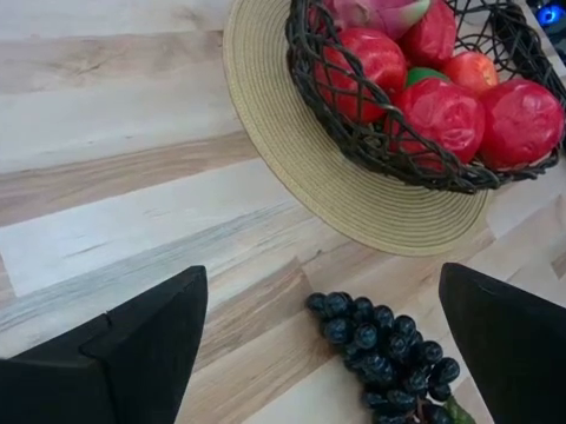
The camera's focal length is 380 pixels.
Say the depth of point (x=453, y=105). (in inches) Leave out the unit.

12.3

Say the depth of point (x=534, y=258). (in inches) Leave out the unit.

18.8

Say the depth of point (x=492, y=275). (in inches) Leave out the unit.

16.9

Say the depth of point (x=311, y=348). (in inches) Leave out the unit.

11.7

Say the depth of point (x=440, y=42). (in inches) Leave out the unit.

15.6

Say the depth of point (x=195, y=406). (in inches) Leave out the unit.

9.7

